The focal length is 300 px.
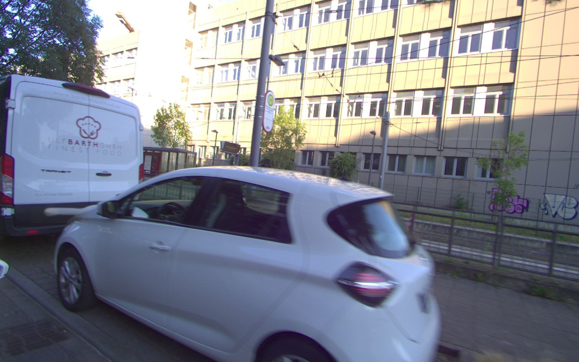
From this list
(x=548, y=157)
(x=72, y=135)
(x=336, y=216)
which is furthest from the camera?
(x=548, y=157)

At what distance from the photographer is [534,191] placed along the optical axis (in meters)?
20.5

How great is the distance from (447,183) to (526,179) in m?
4.91

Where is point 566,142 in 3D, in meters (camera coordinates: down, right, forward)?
(-2.40, 18.23, 19.79)

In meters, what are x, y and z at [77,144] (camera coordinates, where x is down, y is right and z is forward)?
(-0.53, -3.17, 4.51)

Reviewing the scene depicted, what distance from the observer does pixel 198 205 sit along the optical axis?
7.65 ft

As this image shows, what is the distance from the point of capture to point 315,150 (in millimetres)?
29764

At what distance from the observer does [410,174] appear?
24860 mm

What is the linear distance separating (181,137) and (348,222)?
31648 millimetres

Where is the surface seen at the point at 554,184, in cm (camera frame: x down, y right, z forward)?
(25, 1766, 1997)

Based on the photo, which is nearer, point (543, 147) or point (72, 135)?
point (72, 135)

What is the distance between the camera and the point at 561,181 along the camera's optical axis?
19.8 metres

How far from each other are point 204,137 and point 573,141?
115 feet

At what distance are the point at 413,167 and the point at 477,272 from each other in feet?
68.9

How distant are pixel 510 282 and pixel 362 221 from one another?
465 centimetres

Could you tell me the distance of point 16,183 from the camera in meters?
3.93

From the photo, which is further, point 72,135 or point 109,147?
point 109,147

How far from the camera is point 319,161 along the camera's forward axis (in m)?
29.7

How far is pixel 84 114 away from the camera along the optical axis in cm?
458

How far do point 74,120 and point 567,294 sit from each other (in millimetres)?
7925

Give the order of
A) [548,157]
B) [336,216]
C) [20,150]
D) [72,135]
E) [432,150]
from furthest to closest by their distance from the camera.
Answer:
[432,150] → [548,157] → [72,135] → [20,150] → [336,216]

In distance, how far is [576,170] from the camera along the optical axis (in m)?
19.4

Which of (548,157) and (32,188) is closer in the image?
(32,188)
